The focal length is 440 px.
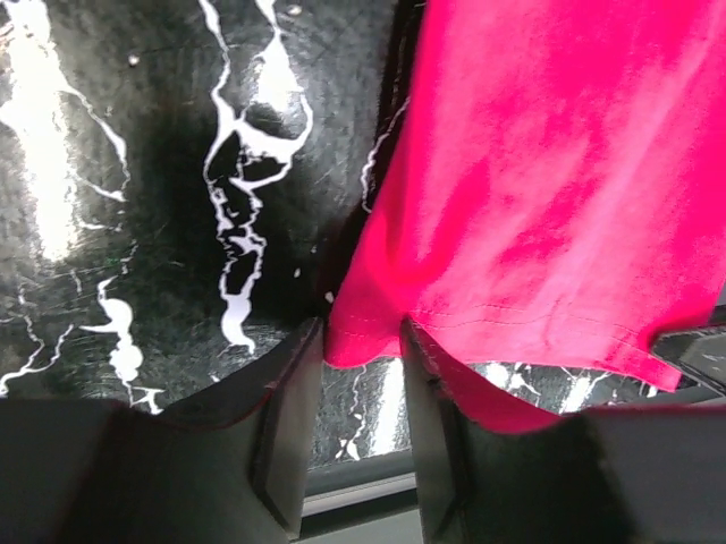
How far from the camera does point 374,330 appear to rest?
0.485 feet

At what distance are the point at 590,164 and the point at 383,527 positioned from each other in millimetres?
189

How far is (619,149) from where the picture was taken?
0.146m

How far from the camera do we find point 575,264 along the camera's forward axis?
164mm

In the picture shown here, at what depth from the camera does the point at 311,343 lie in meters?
0.129

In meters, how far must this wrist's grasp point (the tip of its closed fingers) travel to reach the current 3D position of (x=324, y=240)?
0.034

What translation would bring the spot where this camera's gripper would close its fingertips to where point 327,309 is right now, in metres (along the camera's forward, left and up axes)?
(0.001, 0.011, 0.008)

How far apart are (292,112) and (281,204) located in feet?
0.084

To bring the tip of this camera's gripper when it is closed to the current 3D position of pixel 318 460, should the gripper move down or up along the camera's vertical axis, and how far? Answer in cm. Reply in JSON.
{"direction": "down", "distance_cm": 5.7}

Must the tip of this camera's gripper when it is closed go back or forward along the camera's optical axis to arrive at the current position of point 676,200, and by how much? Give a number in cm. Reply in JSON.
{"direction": "forward", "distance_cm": 2.8}

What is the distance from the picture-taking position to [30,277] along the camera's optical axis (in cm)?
11.2

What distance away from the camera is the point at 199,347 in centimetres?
13.9

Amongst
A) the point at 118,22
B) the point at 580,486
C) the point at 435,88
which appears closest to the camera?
the point at 580,486

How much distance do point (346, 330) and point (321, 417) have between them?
0.046 meters

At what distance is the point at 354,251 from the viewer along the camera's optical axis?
14.5cm

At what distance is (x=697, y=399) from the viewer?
291 millimetres

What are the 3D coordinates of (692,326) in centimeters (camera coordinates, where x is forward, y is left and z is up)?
(20.7, -15.5, -2.4)

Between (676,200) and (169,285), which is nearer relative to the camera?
(169,285)

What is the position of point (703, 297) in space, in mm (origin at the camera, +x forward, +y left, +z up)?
(200, -155, -10)

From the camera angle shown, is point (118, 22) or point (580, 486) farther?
point (118, 22)

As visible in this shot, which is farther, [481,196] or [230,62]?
[481,196]

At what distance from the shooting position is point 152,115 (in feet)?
0.352

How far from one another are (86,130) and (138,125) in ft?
0.038

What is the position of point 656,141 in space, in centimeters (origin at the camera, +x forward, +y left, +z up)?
(15.9, -10.6, 4.9)

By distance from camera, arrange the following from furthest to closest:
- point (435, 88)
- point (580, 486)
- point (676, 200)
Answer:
point (676, 200)
point (435, 88)
point (580, 486)

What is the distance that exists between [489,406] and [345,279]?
0.071 meters
